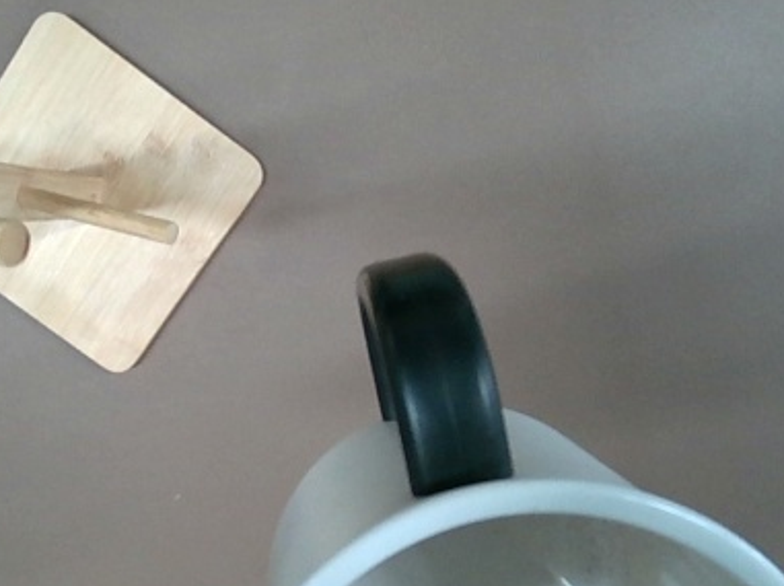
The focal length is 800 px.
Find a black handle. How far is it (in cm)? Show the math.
Position in the image: (433, 369)
Opposite edges: (408, 259), (458, 483)
Size in the image = √((458 - 408)² + (483 - 259)²) = 230 px
Actual size ≈ 3.6 cm
Distance = focal length · actual size / size in the image = 800 · 3.6 / 230 = 12.5 cm
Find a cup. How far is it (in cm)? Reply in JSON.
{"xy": [474, 574], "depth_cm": 18.4}
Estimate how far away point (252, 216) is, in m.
0.491
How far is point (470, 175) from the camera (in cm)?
48.1
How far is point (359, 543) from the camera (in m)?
0.114
